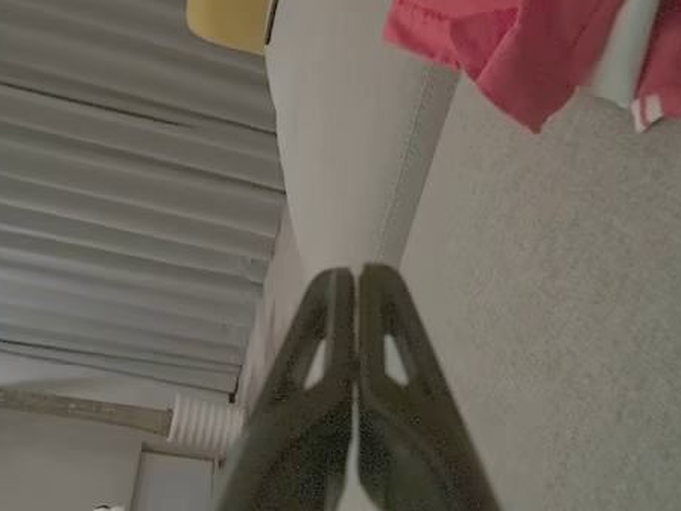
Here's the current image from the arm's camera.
Input: How much distance separates the camera from pixel (227, 236)?
1: 4.19 m
2: 1.91 m
Output: 1
Input: does pixel (266, 482) exceed 0.18 m in distance from the camera
1: Yes
2: No
Output: 2
Input: At what distance from the camera does pixel (105, 326) appear?
1: 8.08 m
2: 4.33 m
3: 2.32 m
Output: 2
Input: Measure how much further back pixel (17, 373) is relative to pixel (511, 364).
1: 6.09 m
2: 3.88 m
Output: 2
Input: Quick one: depth of pixel (239, 248)?
1: 1.94 m
2: 4.23 m
Output: 2
